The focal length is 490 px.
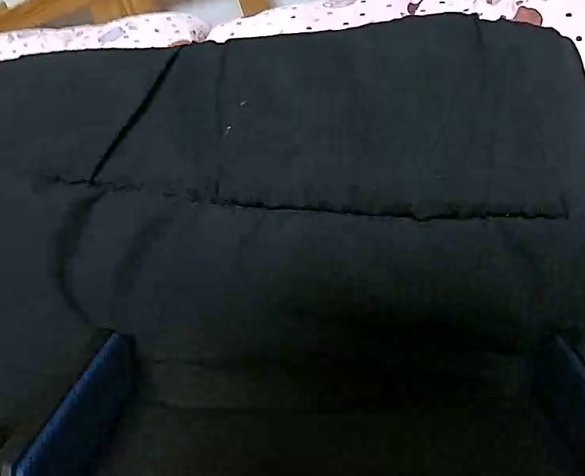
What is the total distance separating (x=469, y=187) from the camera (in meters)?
0.120

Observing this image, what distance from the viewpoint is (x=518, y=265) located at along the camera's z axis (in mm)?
109

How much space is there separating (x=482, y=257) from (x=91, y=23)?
80.9 cm

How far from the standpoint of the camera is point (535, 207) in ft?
0.375

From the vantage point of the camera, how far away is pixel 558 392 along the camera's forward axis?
92 mm

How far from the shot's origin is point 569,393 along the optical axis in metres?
0.087

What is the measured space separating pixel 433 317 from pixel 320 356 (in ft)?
0.094

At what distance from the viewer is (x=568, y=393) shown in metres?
0.088

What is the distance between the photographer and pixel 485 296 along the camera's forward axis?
0.356 feet

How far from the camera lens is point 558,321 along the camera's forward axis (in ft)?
0.338

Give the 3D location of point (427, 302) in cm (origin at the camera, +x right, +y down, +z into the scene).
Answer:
(3.2, 1.6, 11.1)

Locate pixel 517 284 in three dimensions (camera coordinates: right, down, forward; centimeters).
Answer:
(5.4, 1.2, 10.8)

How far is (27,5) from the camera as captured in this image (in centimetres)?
69.6

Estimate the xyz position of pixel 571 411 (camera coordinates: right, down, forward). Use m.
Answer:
(0.058, 0.038, 0.086)
